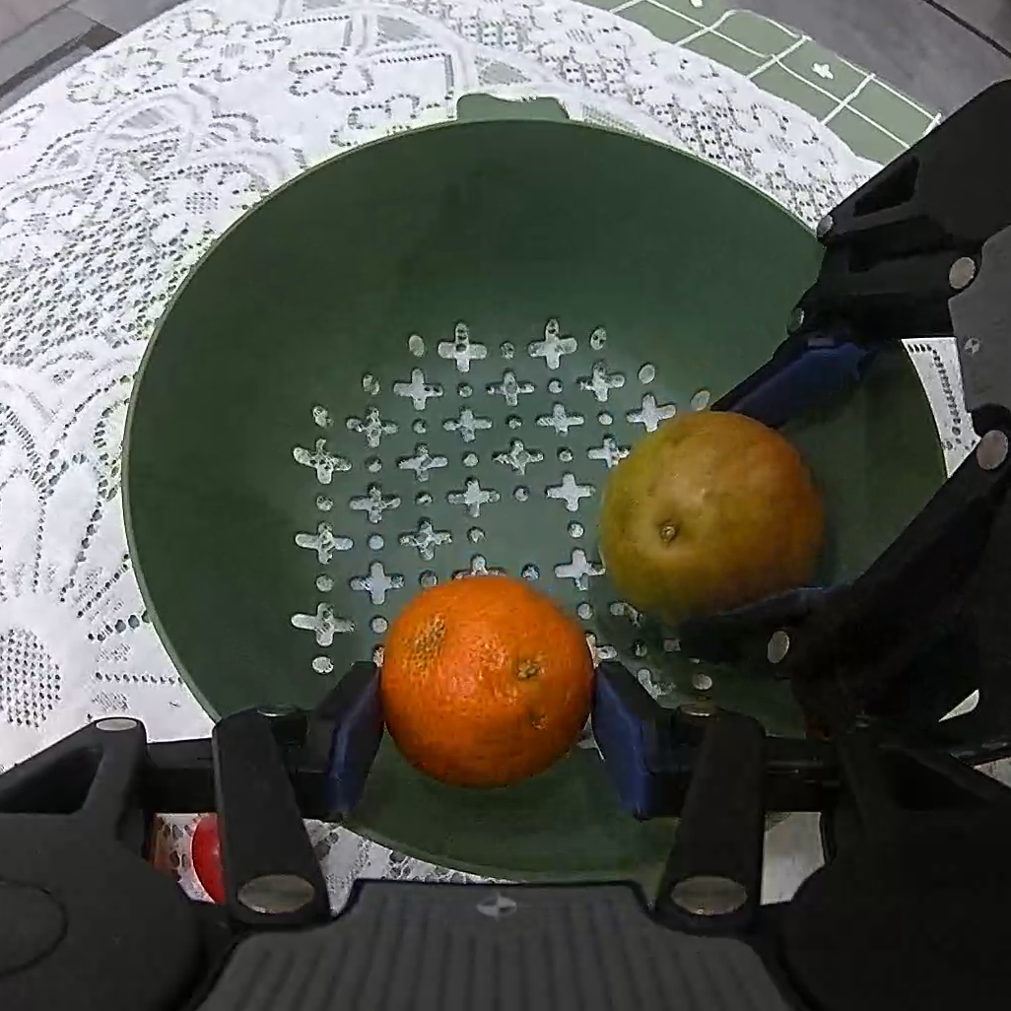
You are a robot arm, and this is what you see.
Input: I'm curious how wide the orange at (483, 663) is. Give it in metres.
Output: 0.041 metres
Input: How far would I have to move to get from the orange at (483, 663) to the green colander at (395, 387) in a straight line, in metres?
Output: 0.141 metres
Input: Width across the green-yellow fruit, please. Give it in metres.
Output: 0.056 metres
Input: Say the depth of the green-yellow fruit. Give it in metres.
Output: 0.167 metres
